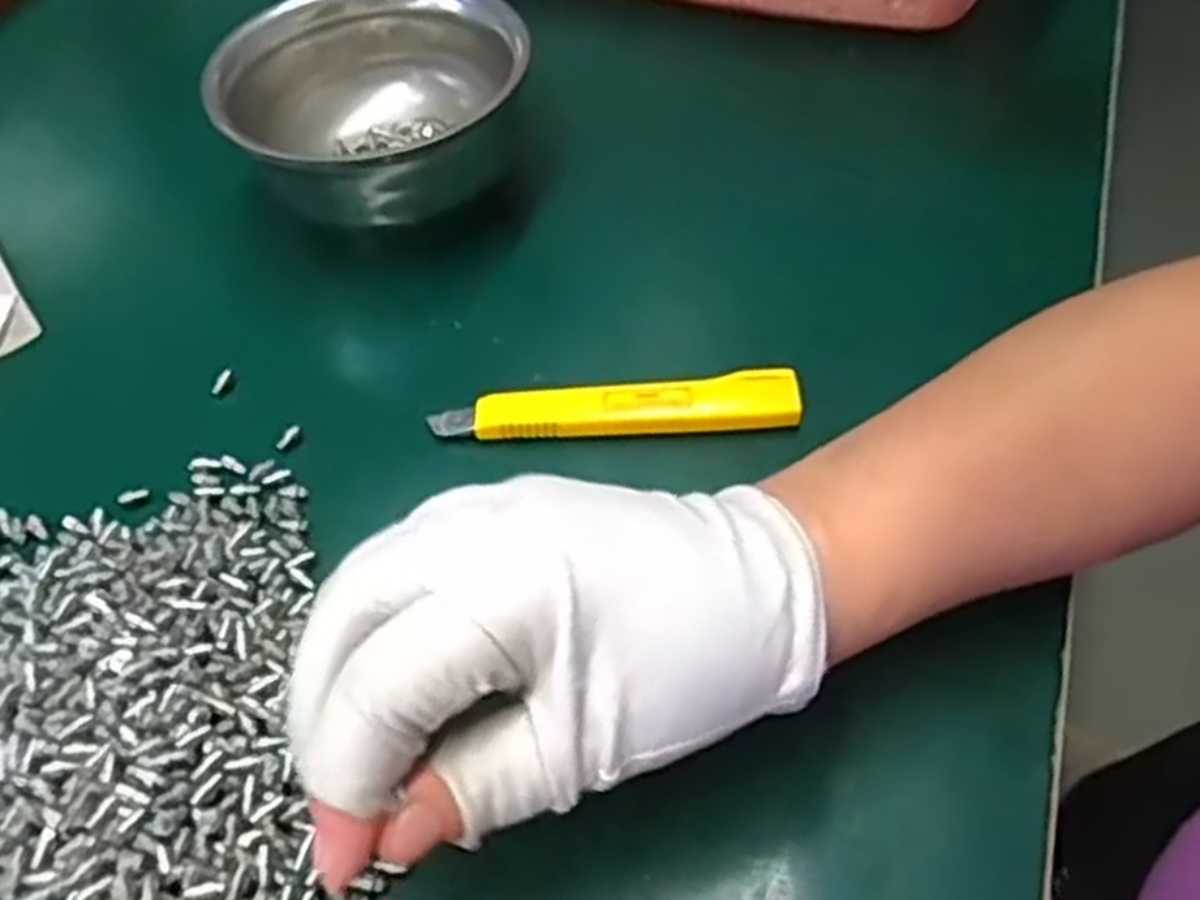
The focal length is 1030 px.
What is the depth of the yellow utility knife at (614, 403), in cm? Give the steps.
Edges: (429, 427), (802, 396)
Actual span across the view ≈ 13.3 cm
Span in pixels = √((802 - 429)² + (427 - 396)²) = 374 px
Depth = focal length · actual span / span in pixels = 1030 · 13.3 / 374 = 36.6 cm
